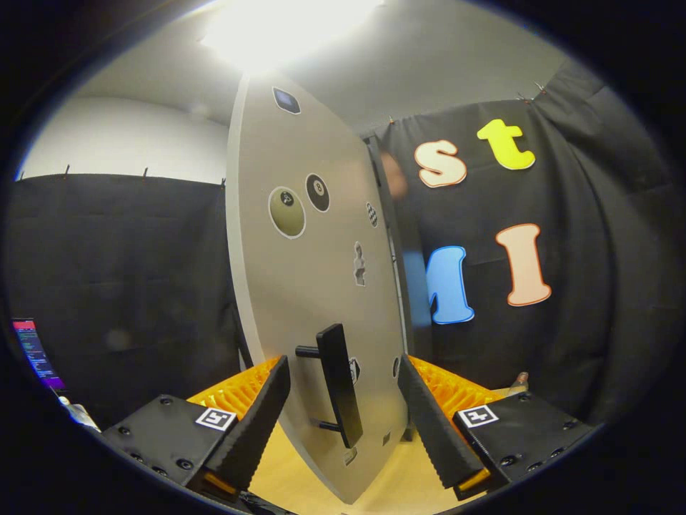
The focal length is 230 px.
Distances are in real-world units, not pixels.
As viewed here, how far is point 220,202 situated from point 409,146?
45.46 inches

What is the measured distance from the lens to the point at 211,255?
45.73 inches

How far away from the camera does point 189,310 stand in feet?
3.158

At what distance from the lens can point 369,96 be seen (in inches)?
55.14

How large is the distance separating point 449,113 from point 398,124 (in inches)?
9.32

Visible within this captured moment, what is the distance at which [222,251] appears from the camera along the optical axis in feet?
4.029

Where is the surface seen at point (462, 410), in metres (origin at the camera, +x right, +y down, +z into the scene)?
(0.047, 0.069, 0.064)

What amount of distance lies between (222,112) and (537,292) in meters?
2.550

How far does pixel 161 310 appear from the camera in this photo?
835 millimetres

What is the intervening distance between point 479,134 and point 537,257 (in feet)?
1.831

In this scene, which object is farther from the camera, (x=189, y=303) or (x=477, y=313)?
(x=189, y=303)

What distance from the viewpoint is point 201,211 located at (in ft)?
3.882

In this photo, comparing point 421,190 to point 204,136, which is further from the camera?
point 204,136

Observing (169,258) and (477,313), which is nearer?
(477,313)

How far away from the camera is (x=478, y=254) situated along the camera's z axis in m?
0.680

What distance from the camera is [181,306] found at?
0.933 m

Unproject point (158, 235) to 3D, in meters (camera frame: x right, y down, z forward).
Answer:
(-0.934, -0.139, 0.915)
